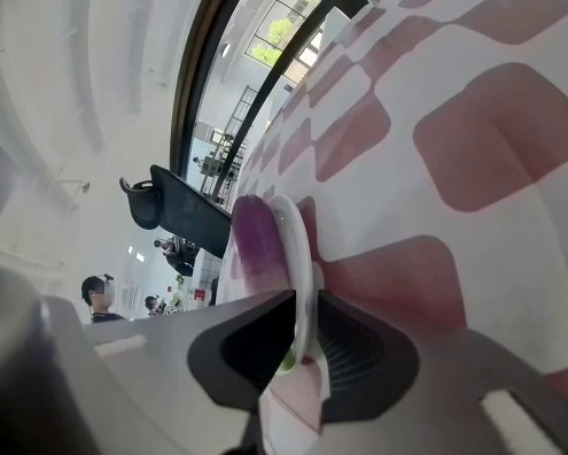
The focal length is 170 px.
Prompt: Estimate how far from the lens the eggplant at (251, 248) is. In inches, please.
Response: 6.2 in

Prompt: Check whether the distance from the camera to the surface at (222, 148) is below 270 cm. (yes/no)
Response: no

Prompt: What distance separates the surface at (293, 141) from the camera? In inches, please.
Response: 9.7 in

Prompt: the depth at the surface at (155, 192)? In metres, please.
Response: 0.652 m

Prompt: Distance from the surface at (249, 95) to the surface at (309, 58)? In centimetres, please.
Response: 243.3 cm

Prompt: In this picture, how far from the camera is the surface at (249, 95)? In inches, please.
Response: 203.8 in

